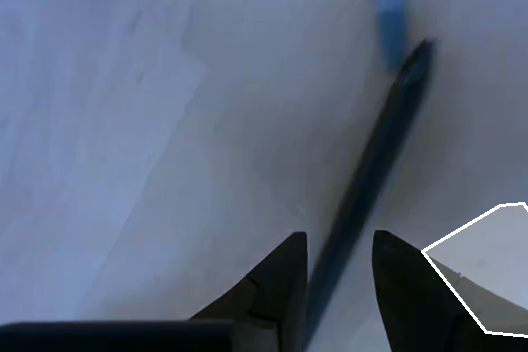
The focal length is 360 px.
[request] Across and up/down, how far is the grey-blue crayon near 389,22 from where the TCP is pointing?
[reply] Right by 2 centimetres / up by 7 centimetres
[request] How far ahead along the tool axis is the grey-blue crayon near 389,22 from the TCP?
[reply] 2 centimetres
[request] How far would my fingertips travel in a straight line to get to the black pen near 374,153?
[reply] 4 centimetres
